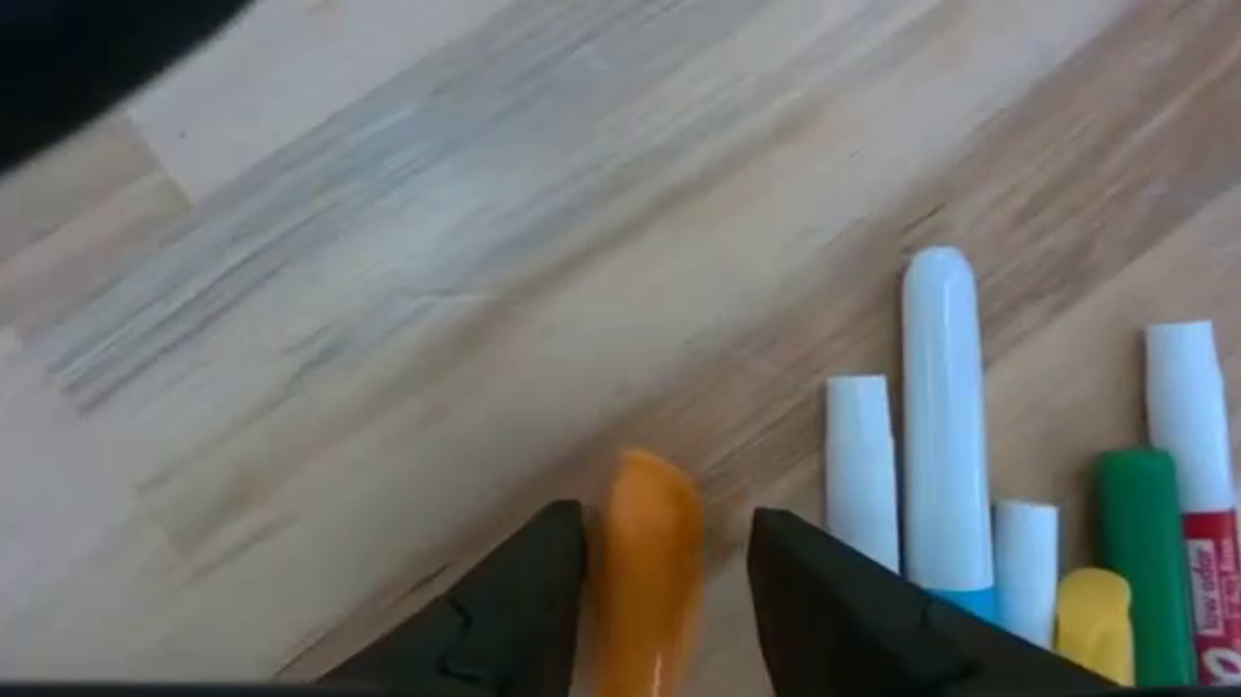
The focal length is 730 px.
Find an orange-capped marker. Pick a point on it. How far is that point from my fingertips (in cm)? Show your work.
Where the fingertips would meet: pixel (668, 540), depth: about 11.0 cm
Orange-capped marker: pixel (648, 565), depth: about 9.7 cm
Forward = object depth - fingertip depth = 9.7 - 11.0 = -1.3 cm
Right of the fingertips: about -0.4 cm
Down from the fingertips: about 0.1 cm
Total distance = sqrt(forward^2 + right^2 + down^2) = sqrt((-1.3)^2 + (-0.4)^2 + 0.1^2) = 1.4 cm
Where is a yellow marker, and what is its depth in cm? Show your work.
Position in the image: (1095, 594)
Opposite edges: (1057, 627), (1131, 627)
Span in pixels = 1131 - 1057 = 74 px
True span: about 1.0 cm
Distance = focal length * true span / span in pixels = 730 * 1.0 / 74 = 9.9 cm
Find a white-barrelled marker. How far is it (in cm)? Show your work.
Position in the image: (948, 508)
Opposite edges: (905, 437), (984, 433)
Span in pixels = sqrt((984 - 905)^2 + (437 - 433)^2) = 79 px
True span: about 1.0 cm
Distance = focal length * true span / span in pixels = 730 * 1.0 / 79 = 9.2 cm
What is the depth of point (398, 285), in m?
0.098
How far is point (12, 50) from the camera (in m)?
0.092
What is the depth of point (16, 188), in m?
0.093
